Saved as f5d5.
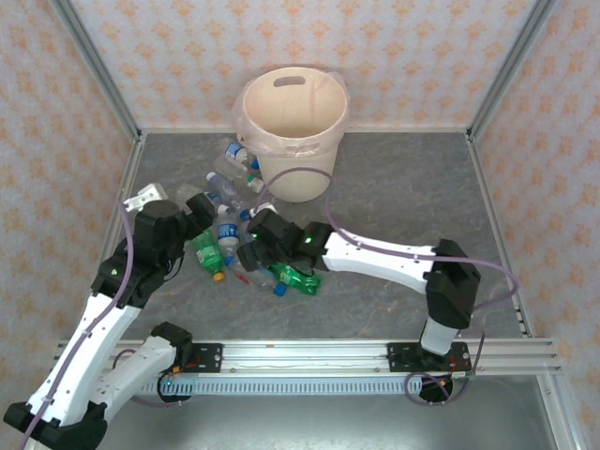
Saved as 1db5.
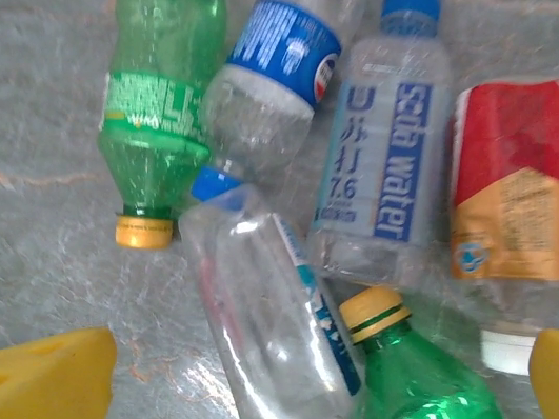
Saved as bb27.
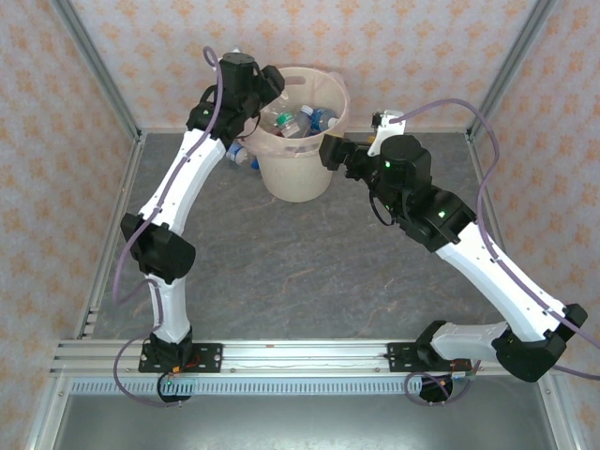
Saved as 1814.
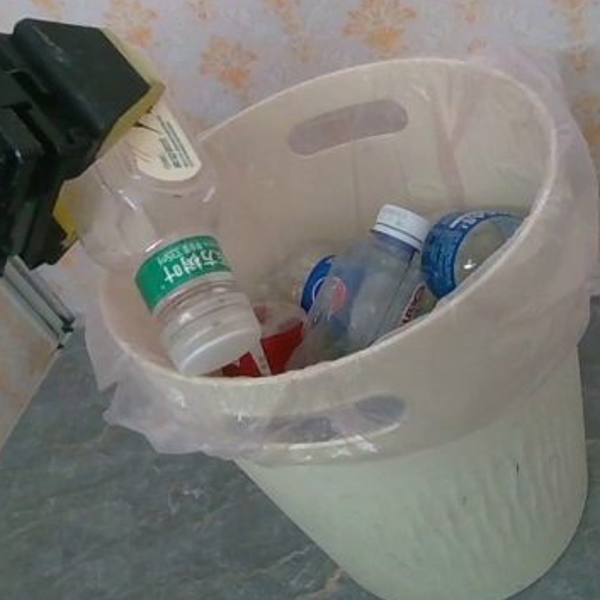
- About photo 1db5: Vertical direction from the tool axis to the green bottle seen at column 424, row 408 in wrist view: down
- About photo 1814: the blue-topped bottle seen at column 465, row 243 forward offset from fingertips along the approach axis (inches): 11
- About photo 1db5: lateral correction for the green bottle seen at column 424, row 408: right
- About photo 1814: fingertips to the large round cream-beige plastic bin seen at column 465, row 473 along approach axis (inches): 7
